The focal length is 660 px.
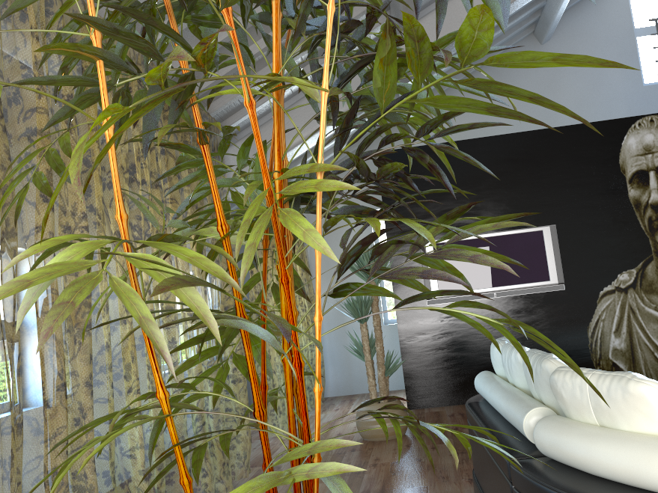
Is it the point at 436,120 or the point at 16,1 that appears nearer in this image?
the point at 436,120

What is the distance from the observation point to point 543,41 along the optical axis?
8189 millimetres

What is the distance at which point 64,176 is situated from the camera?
0.66m

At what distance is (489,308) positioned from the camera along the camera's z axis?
39.4 inches

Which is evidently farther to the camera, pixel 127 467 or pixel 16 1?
pixel 127 467

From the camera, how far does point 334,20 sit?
1.07 metres

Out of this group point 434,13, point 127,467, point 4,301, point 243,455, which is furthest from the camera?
point 4,301

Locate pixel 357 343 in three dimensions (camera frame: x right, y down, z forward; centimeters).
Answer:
(23, 79, 543)

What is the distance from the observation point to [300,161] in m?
7.62

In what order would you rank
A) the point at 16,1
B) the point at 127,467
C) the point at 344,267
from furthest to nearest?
the point at 127,467 > the point at 16,1 > the point at 344,267

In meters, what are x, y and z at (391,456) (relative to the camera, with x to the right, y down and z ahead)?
(0.43, 1.44, 4.57)

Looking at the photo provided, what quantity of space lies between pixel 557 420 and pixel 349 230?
3.81 feet

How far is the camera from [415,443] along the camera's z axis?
4917 mm

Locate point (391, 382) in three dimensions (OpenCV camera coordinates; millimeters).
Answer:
(777, 1681, 8199)

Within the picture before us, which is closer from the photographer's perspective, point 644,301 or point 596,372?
point 596,372

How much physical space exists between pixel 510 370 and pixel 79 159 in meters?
2.46

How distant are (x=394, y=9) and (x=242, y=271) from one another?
4.72 metres

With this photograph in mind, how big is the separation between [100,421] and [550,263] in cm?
589

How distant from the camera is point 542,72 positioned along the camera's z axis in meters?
8.27

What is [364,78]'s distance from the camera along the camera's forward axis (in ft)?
3.86

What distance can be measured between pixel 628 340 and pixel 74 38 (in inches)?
256

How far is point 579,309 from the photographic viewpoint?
637cm

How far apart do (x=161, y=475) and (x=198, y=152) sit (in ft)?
1.74
